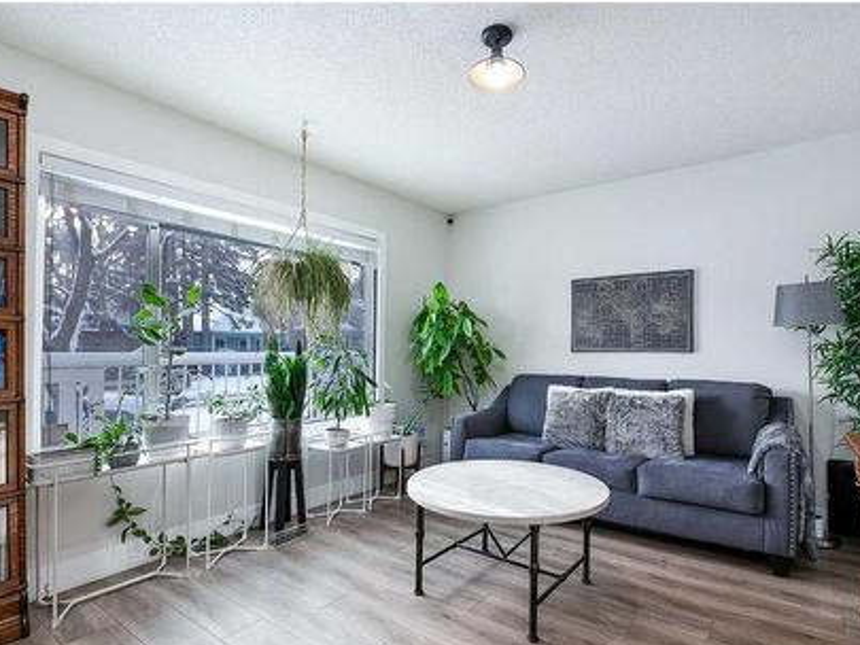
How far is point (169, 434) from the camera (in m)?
2.465
